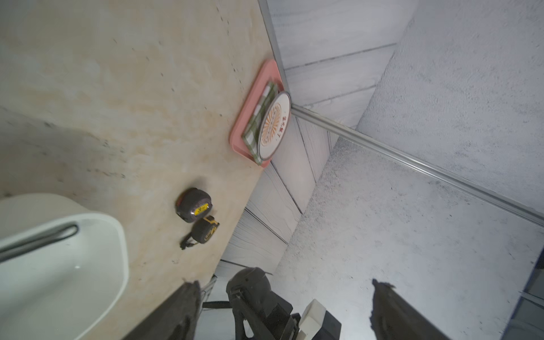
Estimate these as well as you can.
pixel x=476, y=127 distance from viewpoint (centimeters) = 42.9
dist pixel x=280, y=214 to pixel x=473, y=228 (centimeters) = 64.6
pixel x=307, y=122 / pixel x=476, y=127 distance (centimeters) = 47.5
